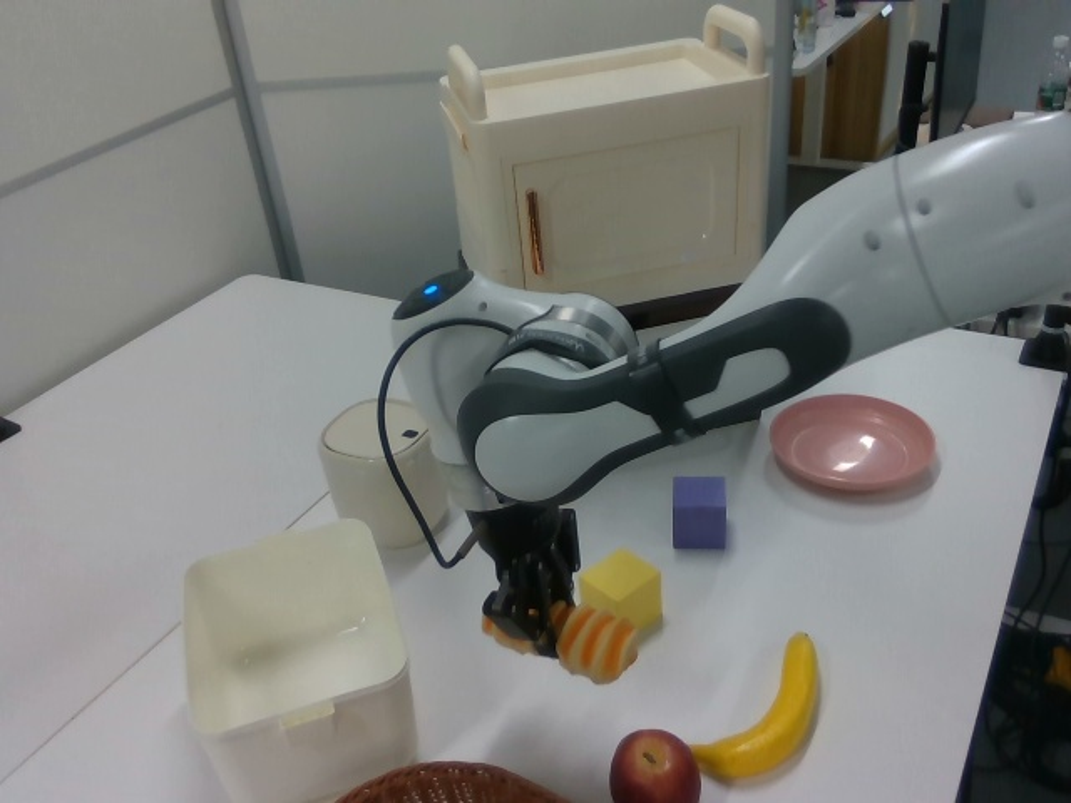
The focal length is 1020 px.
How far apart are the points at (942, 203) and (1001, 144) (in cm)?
4.5
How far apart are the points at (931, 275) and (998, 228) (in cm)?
4.2
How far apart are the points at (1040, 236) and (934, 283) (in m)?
0.058
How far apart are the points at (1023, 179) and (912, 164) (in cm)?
6.2
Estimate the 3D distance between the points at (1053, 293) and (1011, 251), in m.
0.059
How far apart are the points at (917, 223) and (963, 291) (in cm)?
4.8
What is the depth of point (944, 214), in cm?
56.8
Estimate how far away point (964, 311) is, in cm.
59.5
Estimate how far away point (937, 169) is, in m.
0.577
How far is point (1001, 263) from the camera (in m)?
0.565
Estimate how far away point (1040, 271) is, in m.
0.568
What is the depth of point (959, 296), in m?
0.584
